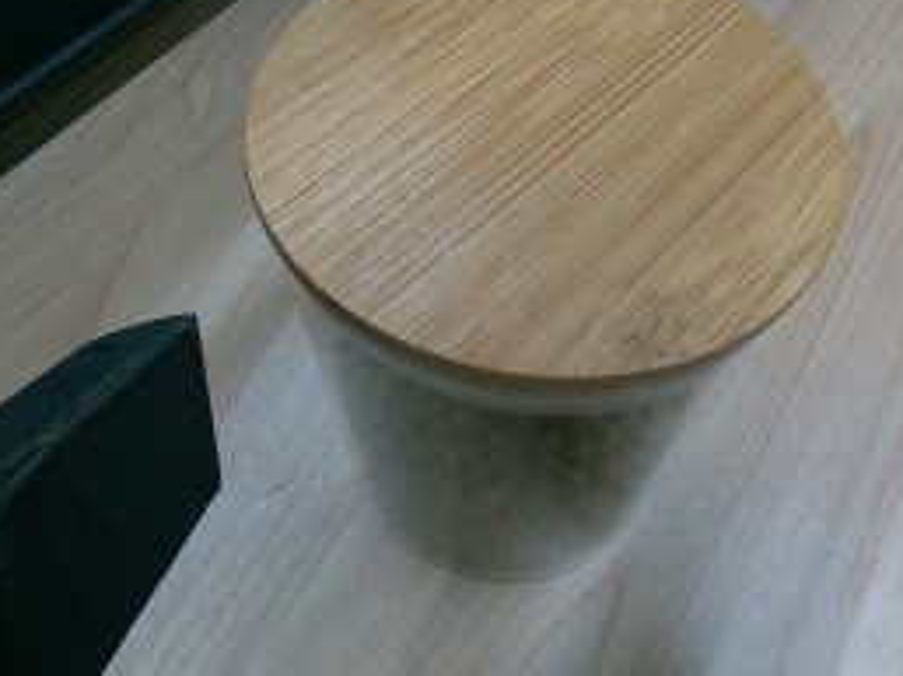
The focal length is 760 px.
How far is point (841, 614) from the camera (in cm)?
14.2
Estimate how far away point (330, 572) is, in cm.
14.0
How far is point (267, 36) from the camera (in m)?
0.213
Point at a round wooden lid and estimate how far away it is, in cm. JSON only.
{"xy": [547, 145], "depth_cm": 8.3}
